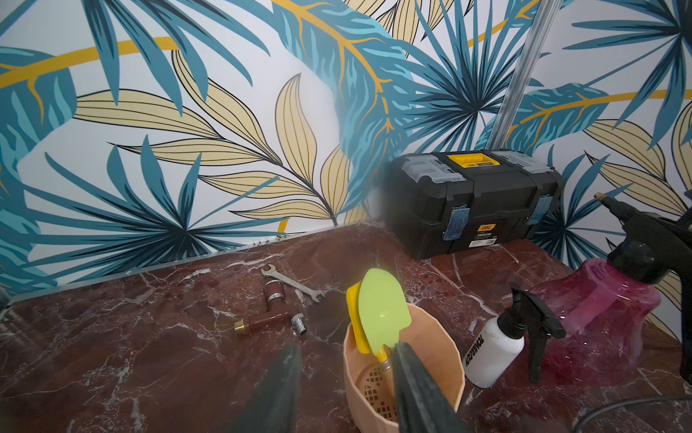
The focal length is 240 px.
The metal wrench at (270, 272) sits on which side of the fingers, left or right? Left.
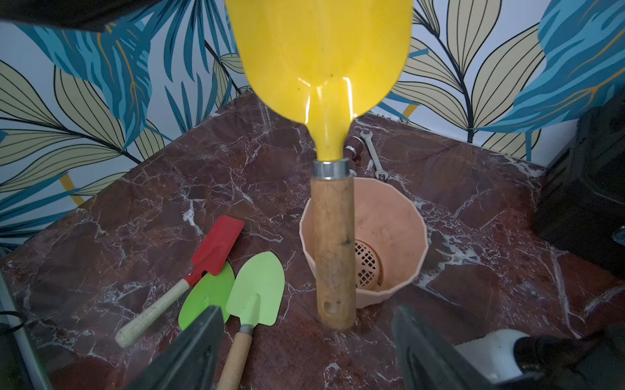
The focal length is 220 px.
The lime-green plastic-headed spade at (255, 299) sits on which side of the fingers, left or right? Left.
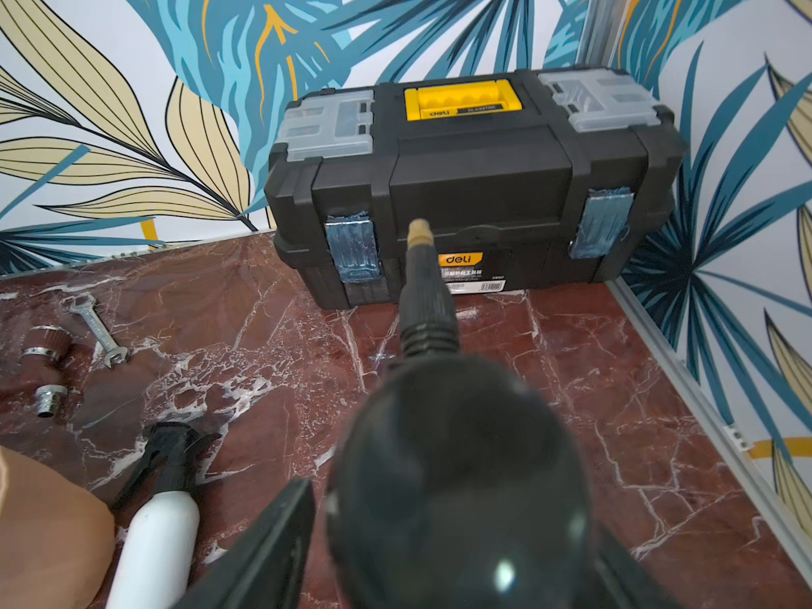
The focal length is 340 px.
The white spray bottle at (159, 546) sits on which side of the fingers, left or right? Left.
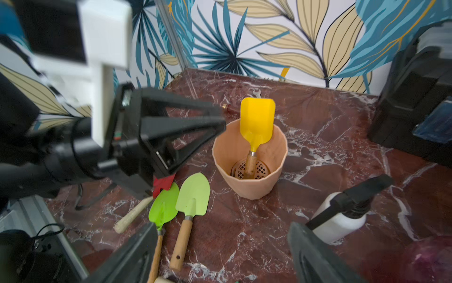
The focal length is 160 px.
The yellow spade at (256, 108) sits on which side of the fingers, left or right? Right.
